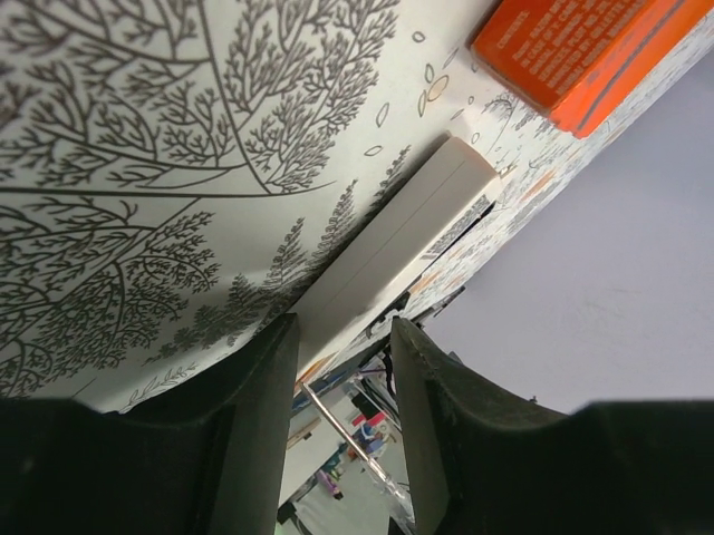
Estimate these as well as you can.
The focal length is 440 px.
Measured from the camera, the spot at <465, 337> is 91.2 centimeters away.
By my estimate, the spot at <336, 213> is 12.3 centimeters from the camera.
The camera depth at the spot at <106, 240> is 6.7 centimeters.
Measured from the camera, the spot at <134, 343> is 9.9 centimeters away.
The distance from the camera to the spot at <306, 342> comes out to 15.0 centimeters.
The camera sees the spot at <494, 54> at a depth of 9.5 centimeters.
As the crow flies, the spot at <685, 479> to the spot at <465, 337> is 91.8 centimeters.
